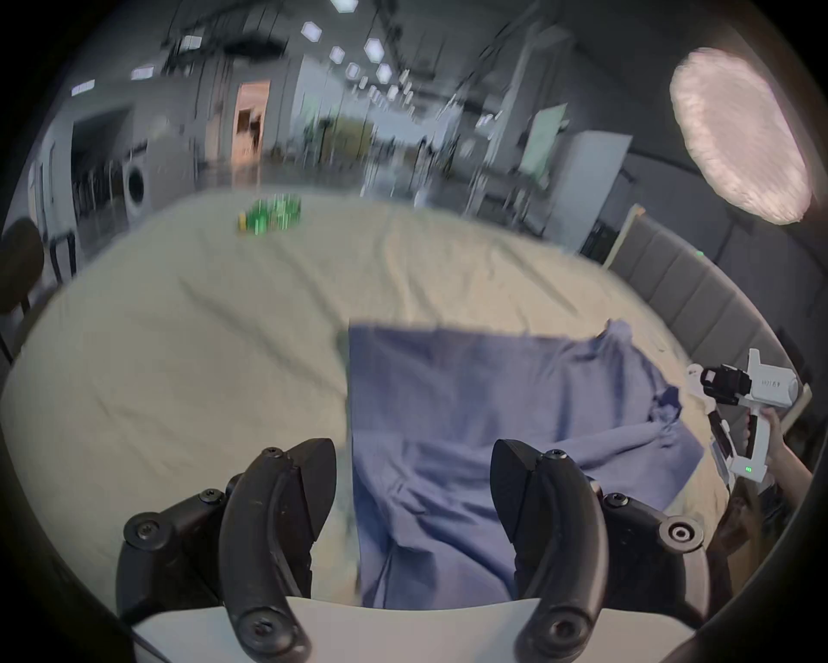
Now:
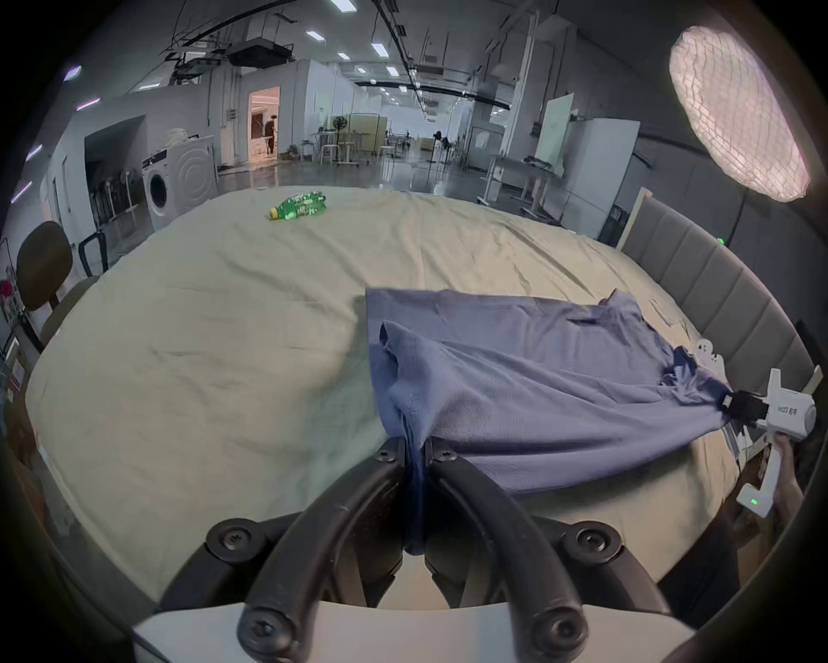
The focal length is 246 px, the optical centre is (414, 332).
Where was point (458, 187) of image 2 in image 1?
[440, 195]
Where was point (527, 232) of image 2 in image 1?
[519, 252]
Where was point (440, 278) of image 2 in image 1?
[427, 310]
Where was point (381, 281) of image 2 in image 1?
[361, 313]
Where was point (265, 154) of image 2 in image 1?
[248, 152]
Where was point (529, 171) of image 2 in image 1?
[513, 182]
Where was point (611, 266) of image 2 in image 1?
[603, 288]
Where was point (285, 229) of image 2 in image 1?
[253, 245]
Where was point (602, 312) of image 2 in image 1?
[601, 347]
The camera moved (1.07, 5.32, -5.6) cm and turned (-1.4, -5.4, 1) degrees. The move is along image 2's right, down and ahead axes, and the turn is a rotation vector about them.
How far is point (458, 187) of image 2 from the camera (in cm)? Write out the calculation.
Match in image 1: (440, 195)
Lens distortion: too large to triangulate
Estimated depth ~ 372.5 cm
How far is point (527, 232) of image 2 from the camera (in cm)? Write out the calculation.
Match in image 1: (519, 252)
Lens distortion: too large to triangulate
Estimated depth ~ 72.2 cm
